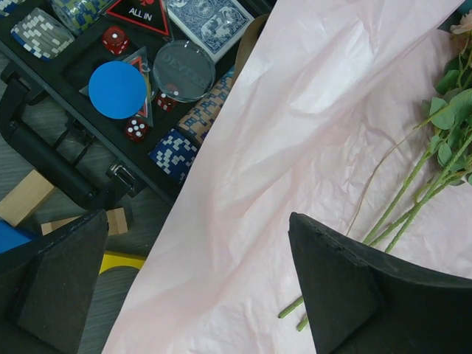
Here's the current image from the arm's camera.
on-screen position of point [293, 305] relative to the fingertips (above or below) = below
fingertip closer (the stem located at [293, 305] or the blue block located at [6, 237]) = blue block
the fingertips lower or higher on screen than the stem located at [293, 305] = higher
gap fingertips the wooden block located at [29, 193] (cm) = 21
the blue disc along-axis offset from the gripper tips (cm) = 16
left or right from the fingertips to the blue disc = left
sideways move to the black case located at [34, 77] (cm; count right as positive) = -14
